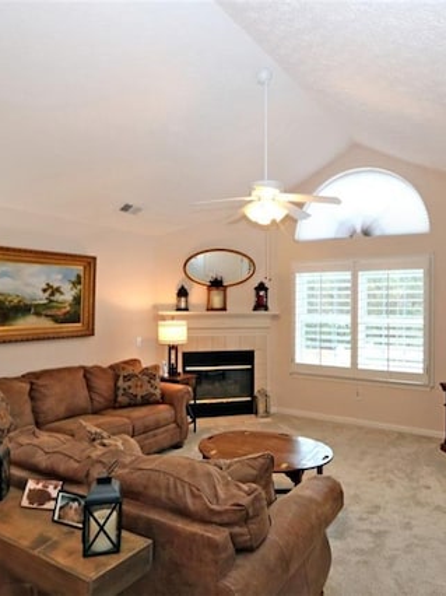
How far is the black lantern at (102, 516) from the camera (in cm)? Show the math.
Edges: (102, 476), (101, 555)
Physical size ≈ 26.9 cm
Apparent size = √((102 - 101)² + (555 - 476)²) = 79 px
Focal length ≈ 450 px
Distance from the camera = focal length × physical size / apparent size = 450 × 26.9 / 79 = 153.2 cm
